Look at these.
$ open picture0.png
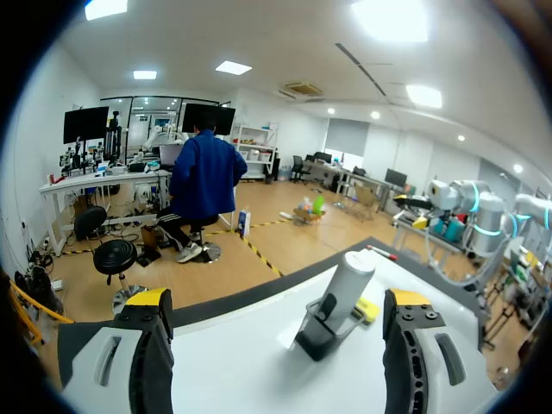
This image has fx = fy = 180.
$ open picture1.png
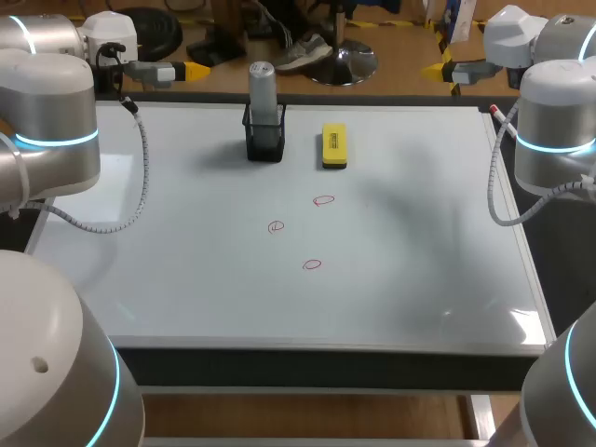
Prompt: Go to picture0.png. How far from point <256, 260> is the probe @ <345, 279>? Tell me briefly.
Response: About 162 centimeters.

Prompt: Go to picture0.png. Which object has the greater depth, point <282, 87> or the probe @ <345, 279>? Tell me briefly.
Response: Point <282, 87>, it's more distant.

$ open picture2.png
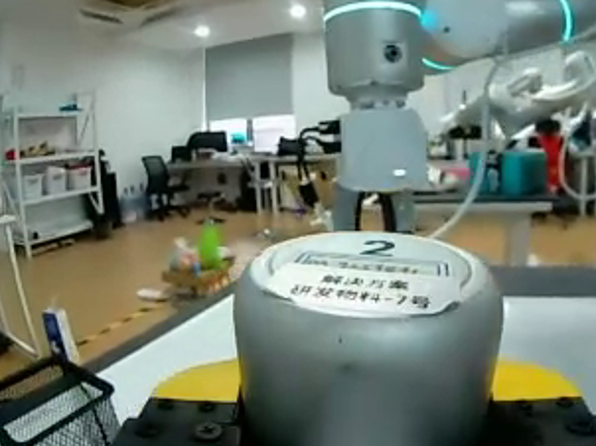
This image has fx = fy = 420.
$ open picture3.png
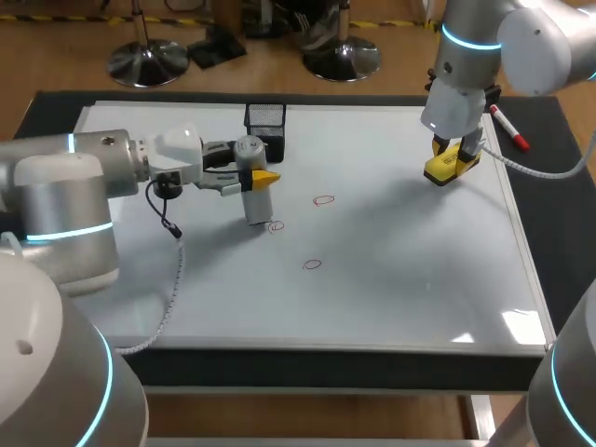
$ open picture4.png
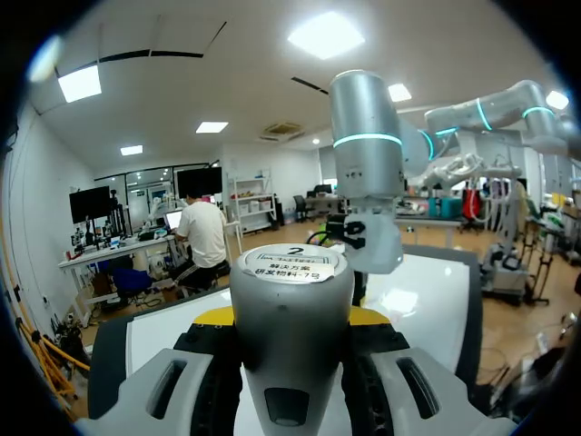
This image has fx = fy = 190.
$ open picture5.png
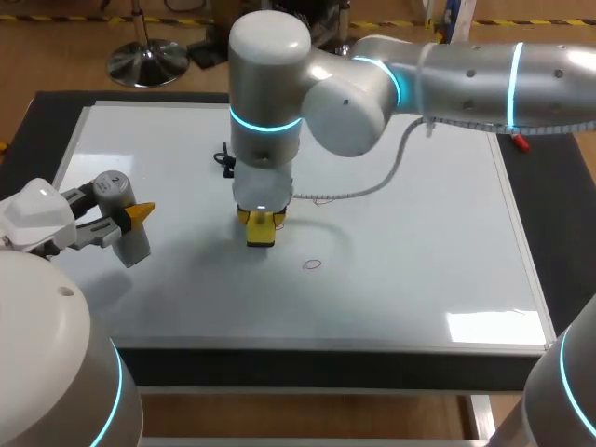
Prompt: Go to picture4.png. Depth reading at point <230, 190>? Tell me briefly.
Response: Its depth is about 496 centimeters.

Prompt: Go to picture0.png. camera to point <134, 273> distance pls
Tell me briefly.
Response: 113 centimeters.

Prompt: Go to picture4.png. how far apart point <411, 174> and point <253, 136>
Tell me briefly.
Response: Roughly 502 centimeters.

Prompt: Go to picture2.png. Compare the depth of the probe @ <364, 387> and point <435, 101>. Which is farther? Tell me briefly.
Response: Point <435, 101> sits farther back.

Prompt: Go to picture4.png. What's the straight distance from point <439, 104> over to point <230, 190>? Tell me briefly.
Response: Roughly 543 centimeters in a straight line.

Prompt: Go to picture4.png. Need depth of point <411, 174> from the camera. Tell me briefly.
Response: Somewhere near 28 centimeters.

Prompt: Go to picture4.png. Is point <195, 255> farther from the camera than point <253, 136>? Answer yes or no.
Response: No

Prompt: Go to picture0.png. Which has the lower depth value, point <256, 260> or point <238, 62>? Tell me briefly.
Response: Going with point <256, 260>.

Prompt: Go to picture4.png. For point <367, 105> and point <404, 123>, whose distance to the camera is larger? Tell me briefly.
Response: point <404, 123>

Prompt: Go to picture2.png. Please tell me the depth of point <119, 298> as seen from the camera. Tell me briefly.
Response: Point <119, 298> sits about 272 centimeters away.

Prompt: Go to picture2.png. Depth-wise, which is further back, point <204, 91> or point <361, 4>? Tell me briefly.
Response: My answer is point <204, 91>.

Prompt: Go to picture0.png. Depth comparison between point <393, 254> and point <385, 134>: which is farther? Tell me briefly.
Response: That's point <385, 134>.

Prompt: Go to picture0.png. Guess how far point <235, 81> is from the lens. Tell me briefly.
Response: Its depth is about 351 centimeters.

